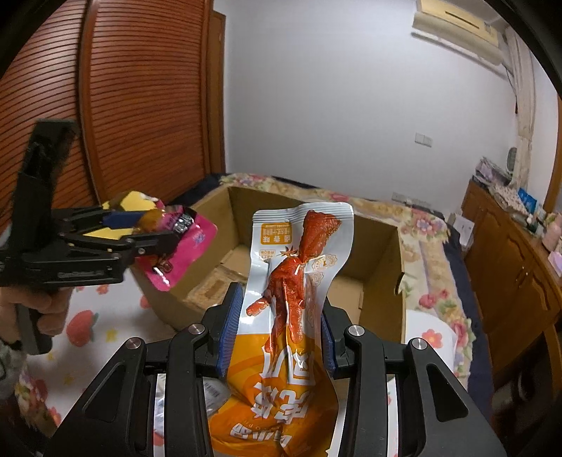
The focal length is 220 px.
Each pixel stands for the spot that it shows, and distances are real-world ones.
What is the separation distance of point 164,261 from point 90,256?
3.07 inches

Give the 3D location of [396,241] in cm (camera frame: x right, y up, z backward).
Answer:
(17.1, -1.1, -27.3)

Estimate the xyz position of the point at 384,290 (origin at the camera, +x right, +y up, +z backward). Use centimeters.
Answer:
(14.2, -7.4, -24.8)

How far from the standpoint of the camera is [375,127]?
153.9 cm

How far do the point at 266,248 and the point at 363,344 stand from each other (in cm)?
8.5

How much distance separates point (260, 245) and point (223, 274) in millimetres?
251

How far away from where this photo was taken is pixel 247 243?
42.9 centimetres

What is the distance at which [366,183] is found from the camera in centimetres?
184.9

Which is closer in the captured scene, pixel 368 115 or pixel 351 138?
pixel 368 115

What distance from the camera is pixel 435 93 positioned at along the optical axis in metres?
1.13

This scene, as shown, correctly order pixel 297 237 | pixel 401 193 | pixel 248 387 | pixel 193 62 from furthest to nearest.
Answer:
1. pixel 401 193
2. pixel 193 62
3. pixel 297 237
4. pixel 248 387

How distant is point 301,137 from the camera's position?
6.075 feet

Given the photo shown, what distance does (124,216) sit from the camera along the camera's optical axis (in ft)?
0.63

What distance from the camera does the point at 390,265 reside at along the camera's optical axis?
0.861ft

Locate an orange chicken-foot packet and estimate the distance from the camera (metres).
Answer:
(295, 281), 0.115 metres

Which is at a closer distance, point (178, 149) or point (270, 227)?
point (270, 227)

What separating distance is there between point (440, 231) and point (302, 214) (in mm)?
1224

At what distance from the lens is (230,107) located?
6.271 ft
